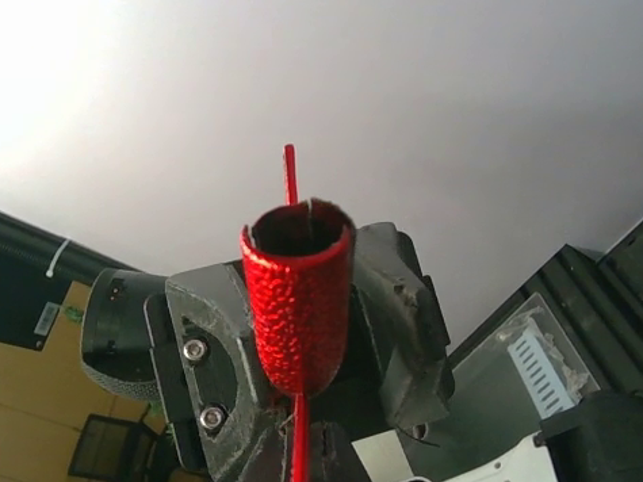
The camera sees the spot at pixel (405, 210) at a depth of 23.7 inches.
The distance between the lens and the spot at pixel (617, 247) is 23.7 inches.
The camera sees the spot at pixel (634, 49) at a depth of 20.5 inches.
